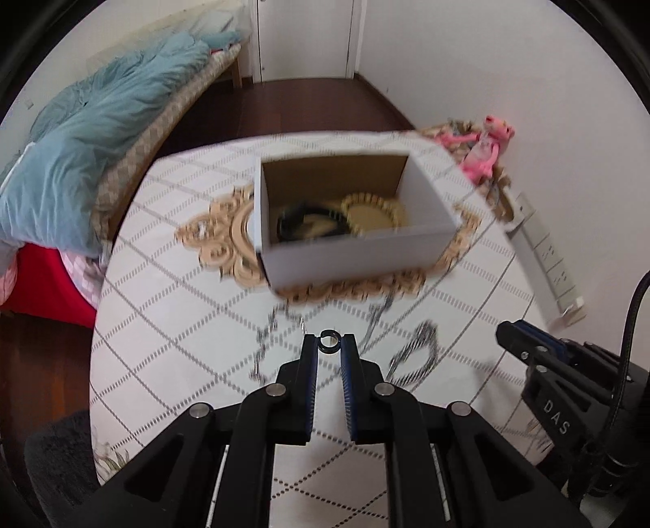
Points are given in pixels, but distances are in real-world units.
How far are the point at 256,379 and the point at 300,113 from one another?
1.61 m

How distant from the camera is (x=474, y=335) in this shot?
0.749ft

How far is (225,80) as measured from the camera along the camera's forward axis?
1.61 metres

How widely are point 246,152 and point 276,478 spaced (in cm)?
43.6

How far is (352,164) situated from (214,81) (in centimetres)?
237.5

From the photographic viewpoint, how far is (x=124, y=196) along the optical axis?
39.8 centimetres

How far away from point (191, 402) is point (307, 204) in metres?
0.23

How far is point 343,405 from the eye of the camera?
7.57 inches

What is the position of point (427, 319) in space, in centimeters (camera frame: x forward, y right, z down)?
(23.6, 10.2, 4.4)

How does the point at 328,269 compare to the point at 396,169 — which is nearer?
the point at 328,269

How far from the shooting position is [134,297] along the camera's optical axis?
0.23 metres

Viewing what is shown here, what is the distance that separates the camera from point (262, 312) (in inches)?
9.07

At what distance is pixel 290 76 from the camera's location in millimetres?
1743

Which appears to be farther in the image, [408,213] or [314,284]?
[408,213]

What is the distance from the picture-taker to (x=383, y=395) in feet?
0.22

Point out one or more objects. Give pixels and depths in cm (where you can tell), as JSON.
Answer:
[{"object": "black bracelet", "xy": [313, 221]}, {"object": "power strip", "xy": [548, 260]}, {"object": "open white cardboard box", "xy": [357, 252], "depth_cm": 20.7}, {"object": "small black ring", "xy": [328, 340]}, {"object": "white diamond-pattern cloth", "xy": [170, 325], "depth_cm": 21.5}, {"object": "blue duvet", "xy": [93, 134]}]

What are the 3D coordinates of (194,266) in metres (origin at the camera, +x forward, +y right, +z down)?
(0.251, -0.148, -0.011)

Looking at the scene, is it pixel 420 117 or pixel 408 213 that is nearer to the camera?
pixel 408 213
